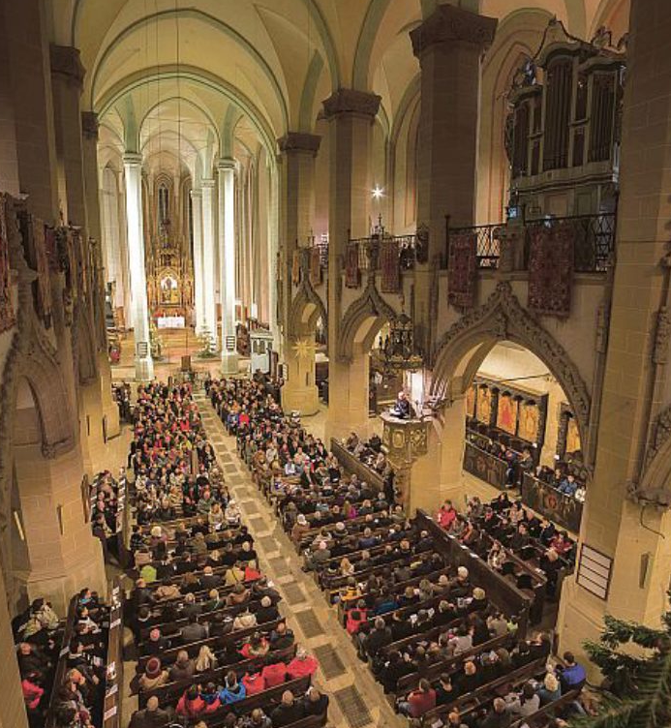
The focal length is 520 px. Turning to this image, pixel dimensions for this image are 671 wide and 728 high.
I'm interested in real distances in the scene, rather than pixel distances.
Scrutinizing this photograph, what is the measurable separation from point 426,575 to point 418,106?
702 inches

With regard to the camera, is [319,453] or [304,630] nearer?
[304,630]

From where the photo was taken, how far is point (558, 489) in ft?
42.6

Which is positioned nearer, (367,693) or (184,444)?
(367,693)

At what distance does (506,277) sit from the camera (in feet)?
31.6

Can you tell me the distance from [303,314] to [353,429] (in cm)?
557

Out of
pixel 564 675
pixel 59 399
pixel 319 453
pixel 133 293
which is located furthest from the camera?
pixel 133 293

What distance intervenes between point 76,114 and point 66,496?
10.3 metres

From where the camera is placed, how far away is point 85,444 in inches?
546

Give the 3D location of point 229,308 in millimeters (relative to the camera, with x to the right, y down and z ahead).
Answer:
(-5655, -2987, 27948)

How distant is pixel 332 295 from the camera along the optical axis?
16.7 metres

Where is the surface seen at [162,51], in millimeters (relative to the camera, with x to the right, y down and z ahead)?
(-7076, -12749, 21165)

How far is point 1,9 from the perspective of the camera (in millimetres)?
7768

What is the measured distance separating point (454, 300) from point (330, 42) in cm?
896

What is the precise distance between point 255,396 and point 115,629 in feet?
45.5

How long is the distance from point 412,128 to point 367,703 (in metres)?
19.9

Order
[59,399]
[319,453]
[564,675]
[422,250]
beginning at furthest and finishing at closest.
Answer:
[319,453]
[422,250]
[59,399]
[564,675]

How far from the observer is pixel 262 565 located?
1109cm

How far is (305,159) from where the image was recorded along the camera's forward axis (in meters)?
20.3

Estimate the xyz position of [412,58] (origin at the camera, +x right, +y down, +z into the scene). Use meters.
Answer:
(2.86, -11.30, 19.29)

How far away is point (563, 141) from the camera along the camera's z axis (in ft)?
33.0

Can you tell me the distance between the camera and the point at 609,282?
24.9ft
